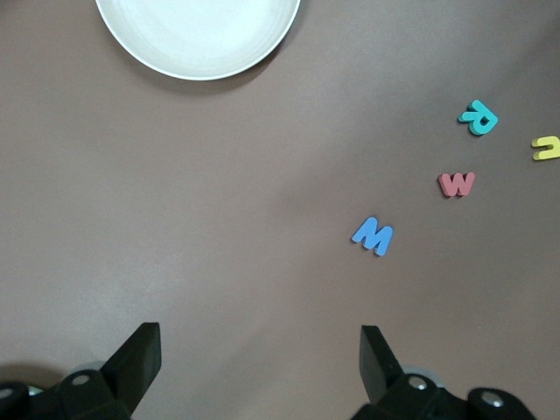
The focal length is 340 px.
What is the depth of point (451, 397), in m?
0.106
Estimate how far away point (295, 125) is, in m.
0.355
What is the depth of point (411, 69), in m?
0.355
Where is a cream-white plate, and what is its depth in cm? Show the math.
Location: (193, 39)
Endpoints: (117, 40), (280, 40)
Size in pixels = 280 - 117 = 163 px
Actual size ≈ 15.4 cm
Depth = focal length × actual size / size in pixels = 340 × 15.4 / 163 = 32.1 cm
